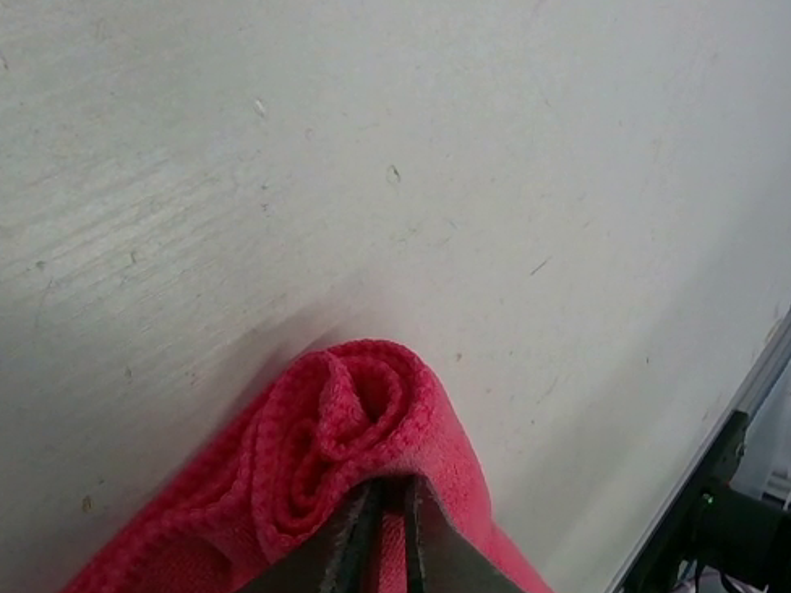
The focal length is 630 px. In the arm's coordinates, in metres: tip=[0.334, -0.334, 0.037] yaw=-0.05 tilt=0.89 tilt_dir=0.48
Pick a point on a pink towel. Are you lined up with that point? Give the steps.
Pink towel: pixel (359, 410)
Going straight down, the gripper lands at: (317, 437)
Gap right in the picture ≈ -0.005 m (measured in the arm's xy plane; from this camera angle, the point appears right of the landing spot)
Gap up in the picture ≈ 0.018 m
Picture right, in the arm's axes = (cos(yaw), sin(yaw)) = (cos(-0.05), sin(-0.05)) = (0.999, -0.050)
Picture up, in the arm's axes = (-sin(yaw), cos(yaw)) = (0.050, 0.999)
Move = gap right · picture right + gap up · picture up = -0.005 · (0.999, -0.050) + 0.018 · (0.050, 0.999) = (-0.004, 0.018) m
Target = tip + move = (0.334, -0.334) + (-0.004, 0.018) = (0.330, -0.316) m
Distance to move = √((-0.004)² + 0.018²) = 0.018 m
Lined up (within 0.02 m)? 0.018 < 0.02, so yes
